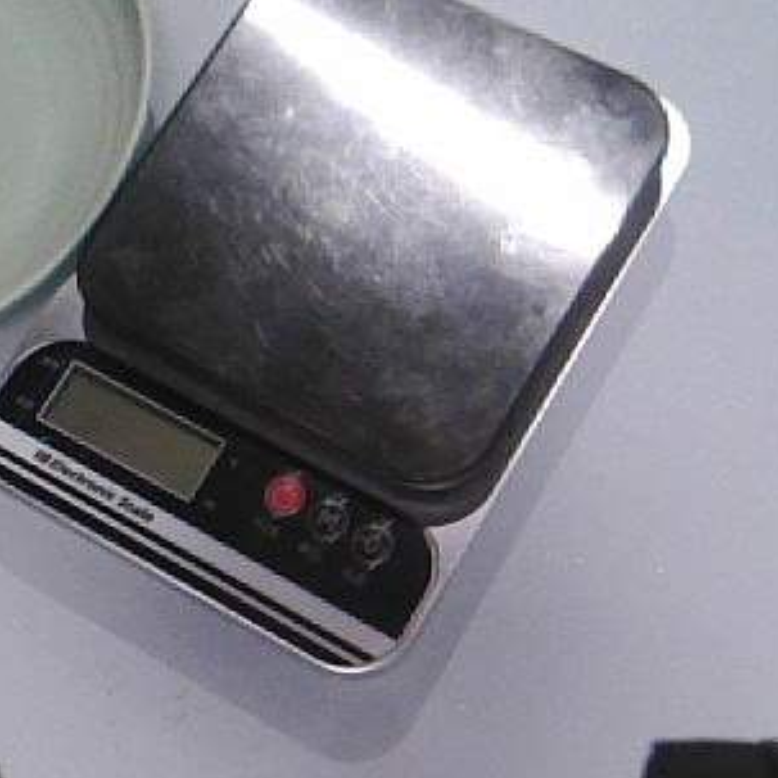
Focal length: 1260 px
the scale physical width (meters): 0.14
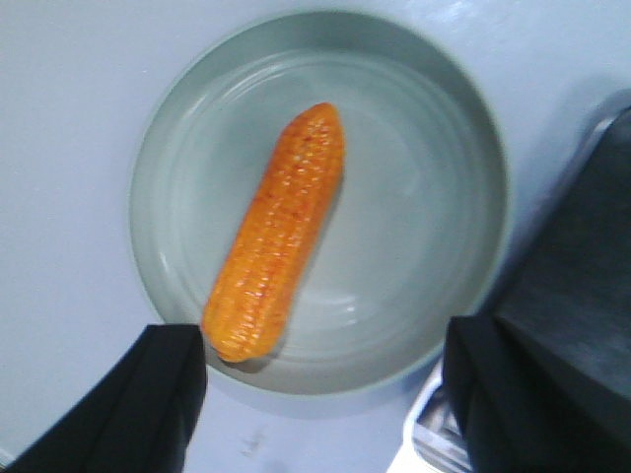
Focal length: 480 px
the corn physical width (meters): 0.04
